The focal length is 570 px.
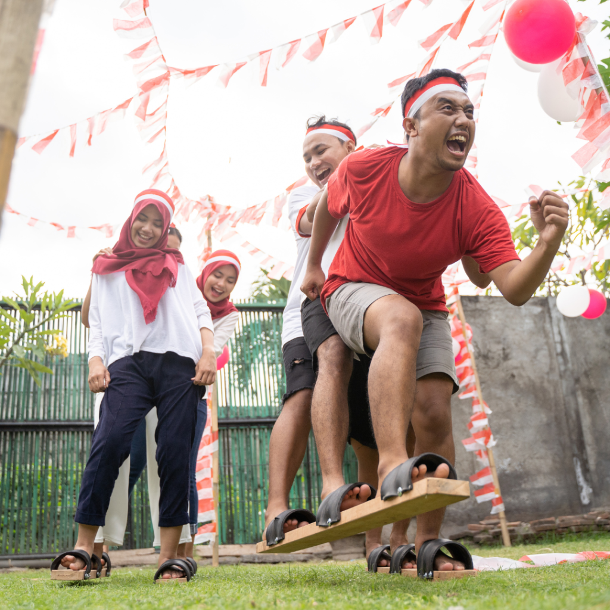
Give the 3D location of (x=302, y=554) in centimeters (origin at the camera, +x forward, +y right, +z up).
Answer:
(496, -2, -218)

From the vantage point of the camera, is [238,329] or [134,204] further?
[238,329]

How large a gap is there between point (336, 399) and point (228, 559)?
11.9 feet

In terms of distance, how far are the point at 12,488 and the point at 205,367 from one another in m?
3.41

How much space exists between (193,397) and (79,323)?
3298 mm

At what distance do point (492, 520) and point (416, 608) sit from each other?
4.79m

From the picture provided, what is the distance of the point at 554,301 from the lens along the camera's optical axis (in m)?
6.36

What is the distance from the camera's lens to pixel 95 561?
238 centimetres

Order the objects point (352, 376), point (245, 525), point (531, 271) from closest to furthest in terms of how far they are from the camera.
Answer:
point (531, 271)
point (352, 376)
point (245, 525)

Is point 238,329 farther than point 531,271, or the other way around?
point 238,329

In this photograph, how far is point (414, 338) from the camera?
1.65m

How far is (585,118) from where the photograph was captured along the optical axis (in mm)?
3154

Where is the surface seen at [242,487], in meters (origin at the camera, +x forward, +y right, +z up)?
(5.37, -0.60, -1.73)

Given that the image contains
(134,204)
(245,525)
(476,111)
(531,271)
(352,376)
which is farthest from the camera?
(245,525)

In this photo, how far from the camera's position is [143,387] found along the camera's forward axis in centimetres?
253

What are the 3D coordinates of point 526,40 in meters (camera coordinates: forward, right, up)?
(3.19, 1.25, 1.49)

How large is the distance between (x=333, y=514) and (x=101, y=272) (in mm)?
1853

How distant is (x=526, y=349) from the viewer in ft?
20.2

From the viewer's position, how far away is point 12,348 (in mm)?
4676

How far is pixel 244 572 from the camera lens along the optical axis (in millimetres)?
2674

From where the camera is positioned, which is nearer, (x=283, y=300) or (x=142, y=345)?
(x=142, y=345)

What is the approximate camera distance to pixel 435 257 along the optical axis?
6.29 ft

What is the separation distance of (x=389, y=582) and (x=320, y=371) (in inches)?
27.5
